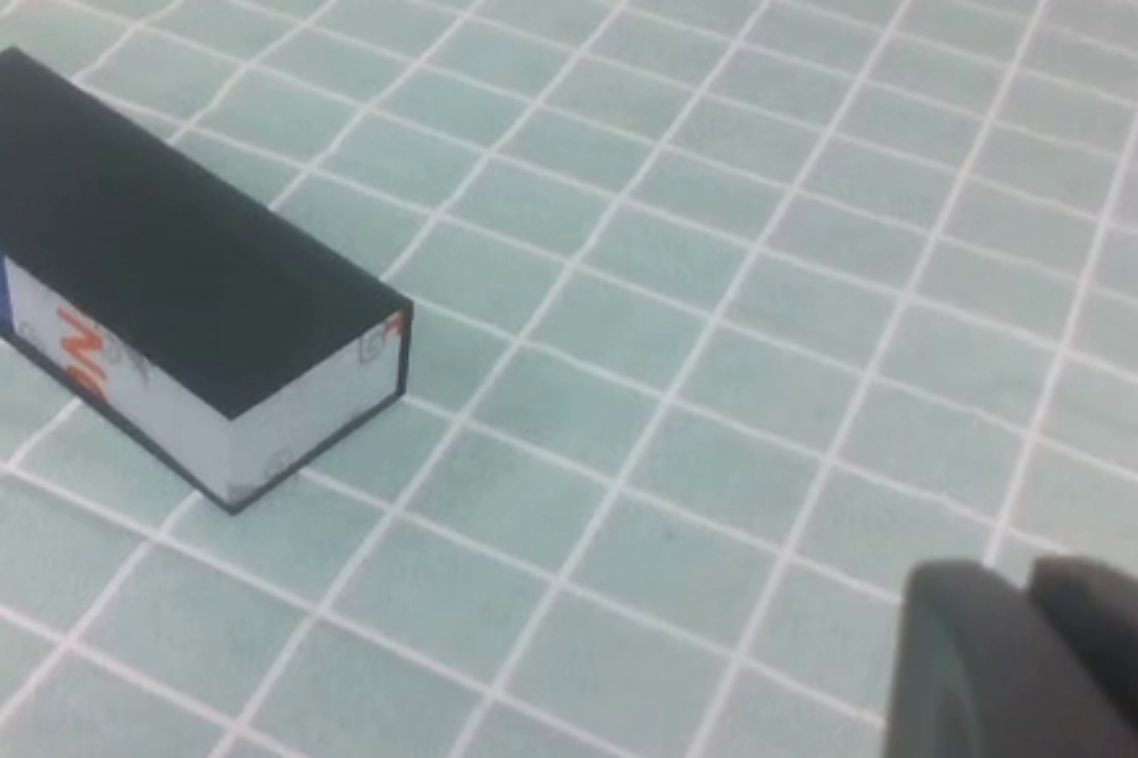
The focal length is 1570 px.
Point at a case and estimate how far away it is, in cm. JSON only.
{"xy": [136, 266], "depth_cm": 42.8}
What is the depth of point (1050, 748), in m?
0.083
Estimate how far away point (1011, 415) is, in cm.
46.7
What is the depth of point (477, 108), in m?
0.571
